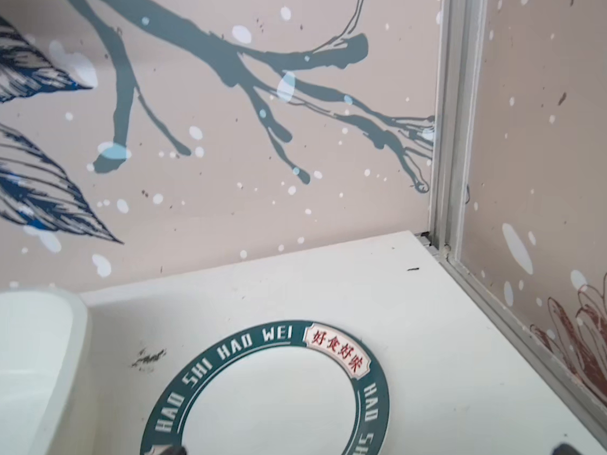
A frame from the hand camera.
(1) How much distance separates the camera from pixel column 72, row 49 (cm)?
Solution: 41.2 cm
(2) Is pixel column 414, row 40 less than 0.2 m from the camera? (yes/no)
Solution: no
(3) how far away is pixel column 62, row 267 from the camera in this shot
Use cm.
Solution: 48.6 cm
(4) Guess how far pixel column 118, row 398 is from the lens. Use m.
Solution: 0.330 m
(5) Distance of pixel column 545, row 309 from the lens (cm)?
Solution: 34.4 cm
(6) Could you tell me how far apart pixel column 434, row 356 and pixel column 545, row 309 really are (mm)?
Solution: 144 mm
